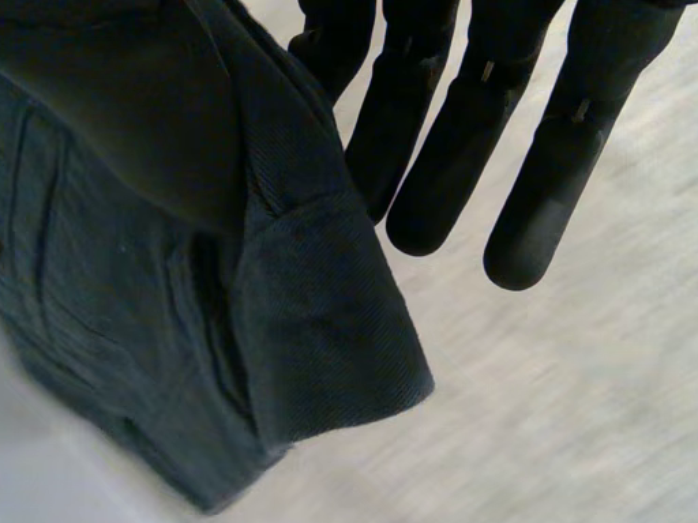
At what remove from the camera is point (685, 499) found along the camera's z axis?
47.9cm

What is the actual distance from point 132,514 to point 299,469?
159mm

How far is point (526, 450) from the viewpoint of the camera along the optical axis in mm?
501

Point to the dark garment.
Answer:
(94, 290)

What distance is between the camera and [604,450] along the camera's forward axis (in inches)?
19.38

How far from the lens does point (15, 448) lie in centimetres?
45.1

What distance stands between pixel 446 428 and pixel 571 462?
4.68 inches

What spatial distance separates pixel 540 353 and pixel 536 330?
22 mm

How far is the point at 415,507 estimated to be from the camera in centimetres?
50.8

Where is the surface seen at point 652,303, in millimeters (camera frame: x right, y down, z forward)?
(282, 39, 496)

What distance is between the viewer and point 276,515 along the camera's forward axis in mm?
523

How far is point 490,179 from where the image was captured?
522 millimetres

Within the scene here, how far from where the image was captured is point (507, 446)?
0.503 meters

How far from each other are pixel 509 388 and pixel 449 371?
0.058 m

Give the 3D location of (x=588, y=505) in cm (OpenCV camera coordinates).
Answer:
(22.1, 22.7, 48.9)
